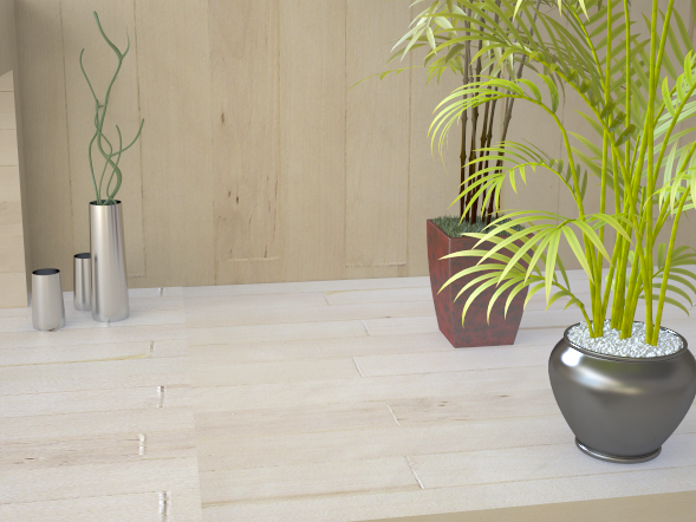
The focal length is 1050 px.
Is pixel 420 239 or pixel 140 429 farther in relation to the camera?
pixel 420 239

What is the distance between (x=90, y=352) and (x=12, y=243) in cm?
45

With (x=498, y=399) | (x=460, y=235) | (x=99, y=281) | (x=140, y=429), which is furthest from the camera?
(x=99, y=281)

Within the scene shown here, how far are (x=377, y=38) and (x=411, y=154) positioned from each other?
0.33 m

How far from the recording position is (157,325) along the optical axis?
2.54 m

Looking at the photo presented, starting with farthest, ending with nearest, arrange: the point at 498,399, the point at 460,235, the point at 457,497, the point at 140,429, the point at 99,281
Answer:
the point at 99,281 > the point at 460,235 > the point at 498,399 > the point at 140,429 > the point at 457,497

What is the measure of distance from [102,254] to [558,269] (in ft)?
4.32

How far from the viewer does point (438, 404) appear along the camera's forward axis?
6.78 ft

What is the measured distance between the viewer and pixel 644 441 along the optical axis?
176cm

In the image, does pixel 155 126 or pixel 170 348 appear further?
pixel 155 126

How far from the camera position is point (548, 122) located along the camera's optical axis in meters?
2.94

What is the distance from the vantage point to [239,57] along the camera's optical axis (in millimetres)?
2743

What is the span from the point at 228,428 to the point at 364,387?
1.06 feet

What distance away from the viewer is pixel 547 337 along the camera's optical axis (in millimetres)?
2465

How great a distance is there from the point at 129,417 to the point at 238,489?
376 millimetres

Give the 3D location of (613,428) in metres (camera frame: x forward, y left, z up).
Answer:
(1.74, -0.44, -0.28)

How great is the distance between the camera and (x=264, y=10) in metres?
2.72

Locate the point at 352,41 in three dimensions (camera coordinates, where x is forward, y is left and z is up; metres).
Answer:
(2.78, -0.01, 0.59)

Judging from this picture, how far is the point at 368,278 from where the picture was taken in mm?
2958

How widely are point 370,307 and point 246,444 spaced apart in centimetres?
86

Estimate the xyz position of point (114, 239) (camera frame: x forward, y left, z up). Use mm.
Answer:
(2520, 559, 53)

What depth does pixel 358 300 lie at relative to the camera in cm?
275

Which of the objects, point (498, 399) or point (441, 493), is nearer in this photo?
point (441, 493)
